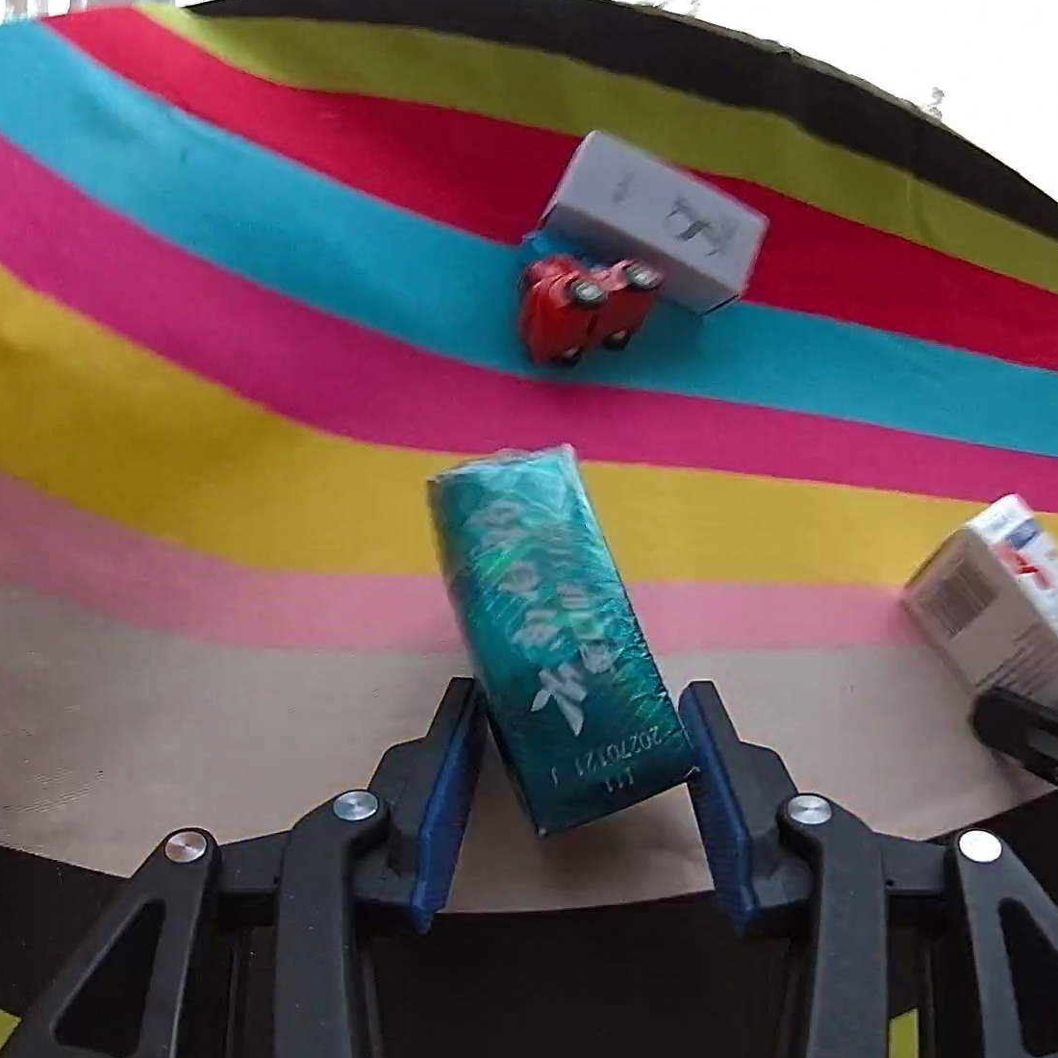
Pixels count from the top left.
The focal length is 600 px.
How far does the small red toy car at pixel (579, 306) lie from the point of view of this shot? About 188 mm
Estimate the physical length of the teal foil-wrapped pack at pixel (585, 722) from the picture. About 65 mm
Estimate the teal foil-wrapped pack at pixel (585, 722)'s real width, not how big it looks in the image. About 28 mm
